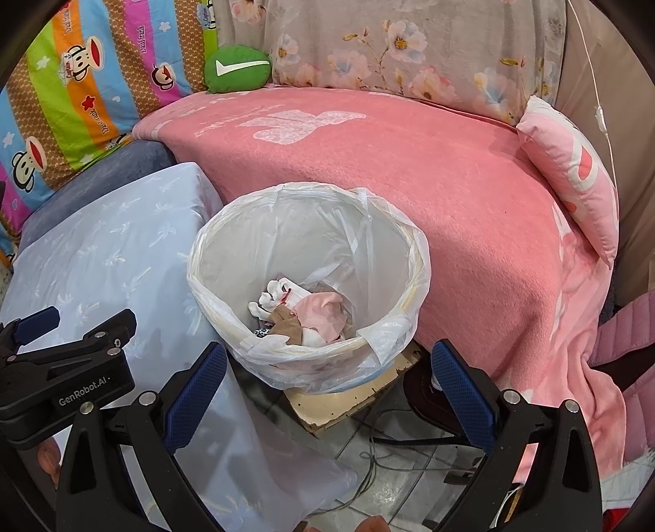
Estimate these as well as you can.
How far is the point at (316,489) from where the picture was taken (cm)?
17.9 centimetres
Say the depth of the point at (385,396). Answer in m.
0.840 metres
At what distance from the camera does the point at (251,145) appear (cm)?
40.5 centimetres
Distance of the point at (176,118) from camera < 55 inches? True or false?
true
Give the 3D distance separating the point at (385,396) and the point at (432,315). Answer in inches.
25.1 inches
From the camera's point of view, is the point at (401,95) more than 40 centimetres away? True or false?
true
